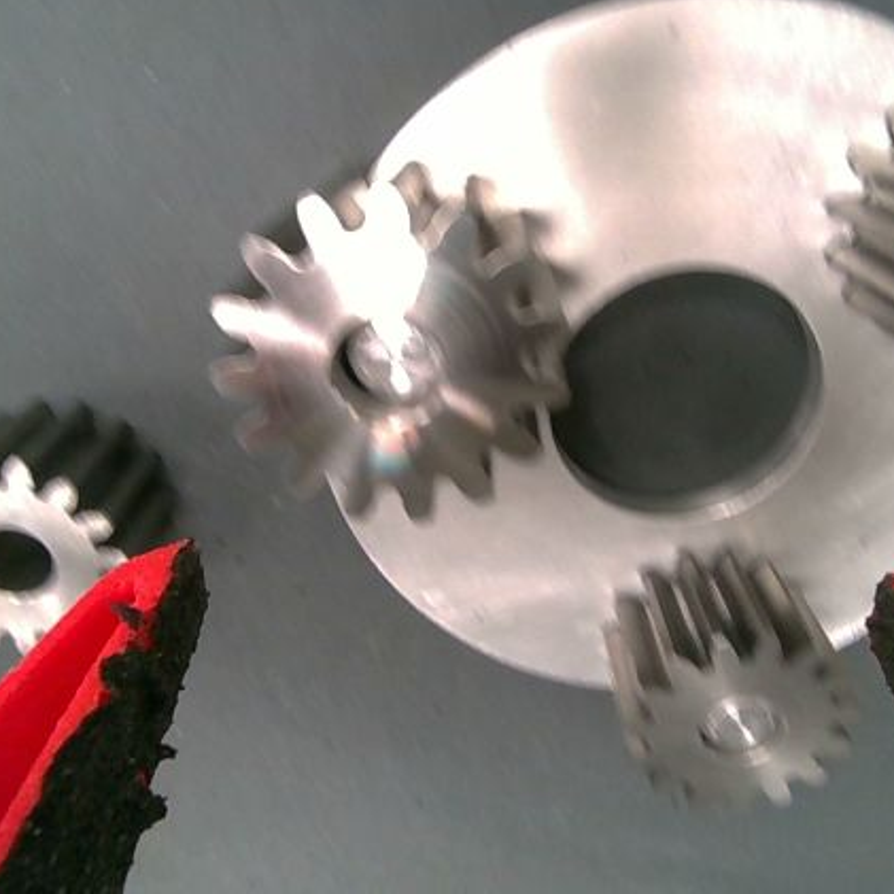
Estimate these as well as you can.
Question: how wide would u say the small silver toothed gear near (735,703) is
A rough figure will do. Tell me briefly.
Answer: Somewhere near 4 cm.

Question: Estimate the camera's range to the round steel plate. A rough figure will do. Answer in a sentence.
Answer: The camera is 14 cm from the round steel plate.

